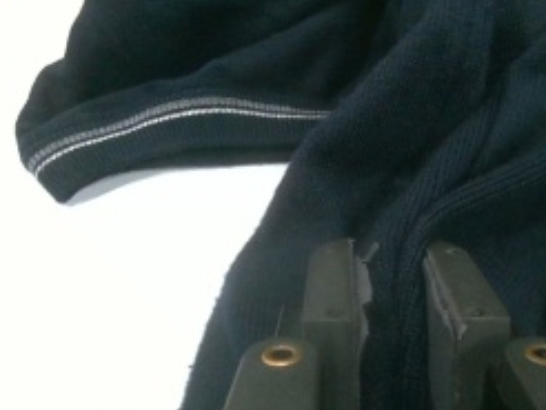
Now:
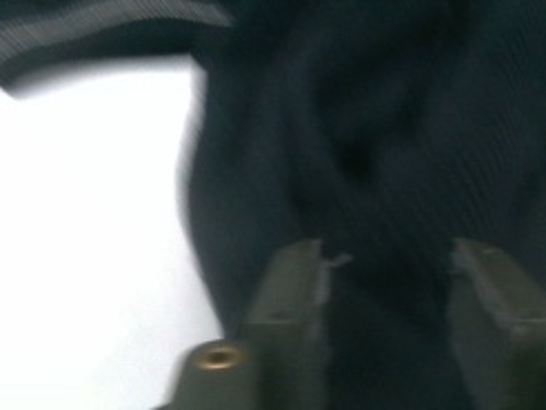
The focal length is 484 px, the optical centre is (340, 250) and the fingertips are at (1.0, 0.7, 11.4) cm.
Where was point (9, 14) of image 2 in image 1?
[67, 124]
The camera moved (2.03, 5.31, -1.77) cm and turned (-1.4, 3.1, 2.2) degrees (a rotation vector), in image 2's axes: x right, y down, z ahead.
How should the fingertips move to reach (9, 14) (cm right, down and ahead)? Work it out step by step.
In image 1: (67, 124)
Lens distortion: small
Corrected for the turn = (67, 124) rotated by (1.4, -3.1, -2.2) degrees = (24, 118)
Parallax in y = 118 - 14 = 104 px
Pixels from centre = 118 - 250 = -132 px
Depth = (focal length · move down - pixels from centre · move ahead) / parallax = (484 · 5.31 - (-132) · (-1.77)) / 104 = (2570.04 - 233.64) / 104 = 2336.4 / 104 = 22.5 cm
Right of the camera ≈ -15.6 cm
Down from the camera ≈ -11.2 cm
Offset = (right, down, depth) - fingertips = (-15.6, -11.2, 22.5) - (1.0, 0.7, 11.4) = (-16.6, -11.9, 11.1) cm
Between the fingers? no
